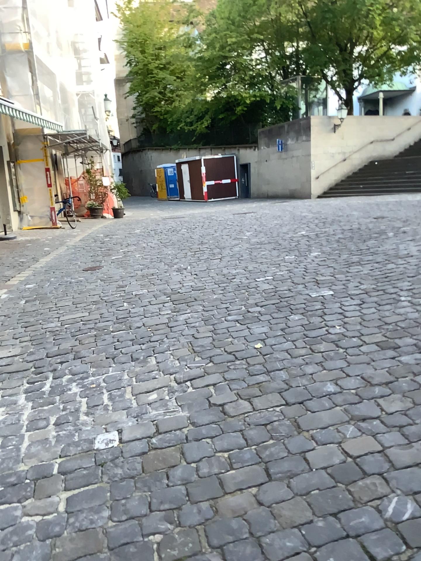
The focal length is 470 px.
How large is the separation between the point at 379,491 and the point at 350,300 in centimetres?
235

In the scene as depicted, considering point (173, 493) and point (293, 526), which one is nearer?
point (293, 526)

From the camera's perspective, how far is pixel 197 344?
346 cm

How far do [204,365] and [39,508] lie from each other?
137cm

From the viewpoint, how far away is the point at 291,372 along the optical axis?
2.81 metres

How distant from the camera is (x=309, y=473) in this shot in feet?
6.30

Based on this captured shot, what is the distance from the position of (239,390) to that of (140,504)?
0.96 m

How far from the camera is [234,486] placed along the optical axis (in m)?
1.91

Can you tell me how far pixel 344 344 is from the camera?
312 centimetres

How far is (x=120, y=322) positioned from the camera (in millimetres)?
4160

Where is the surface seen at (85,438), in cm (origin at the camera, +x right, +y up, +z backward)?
(-64, -85, -241)

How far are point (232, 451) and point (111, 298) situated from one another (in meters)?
3.10

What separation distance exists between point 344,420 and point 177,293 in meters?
2.82

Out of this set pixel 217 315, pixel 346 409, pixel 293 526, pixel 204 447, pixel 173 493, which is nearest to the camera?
pixel 293 526

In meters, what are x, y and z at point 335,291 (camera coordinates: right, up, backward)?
(1.16, -0.16, -4.28)

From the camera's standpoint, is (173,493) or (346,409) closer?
(173,493)

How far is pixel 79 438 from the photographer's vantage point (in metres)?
2.42

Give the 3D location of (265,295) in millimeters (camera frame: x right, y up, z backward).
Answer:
(531, -205, -4441)

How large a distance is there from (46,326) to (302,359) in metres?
2.47

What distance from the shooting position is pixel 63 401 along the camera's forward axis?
286 cm

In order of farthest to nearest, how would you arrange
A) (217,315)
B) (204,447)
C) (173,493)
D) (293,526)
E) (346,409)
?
(217,315) → (346,409) → (204,447) → (173,493) → (293,526)

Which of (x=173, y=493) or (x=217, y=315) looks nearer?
(x=173, y=493)

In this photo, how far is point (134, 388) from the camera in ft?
9.48
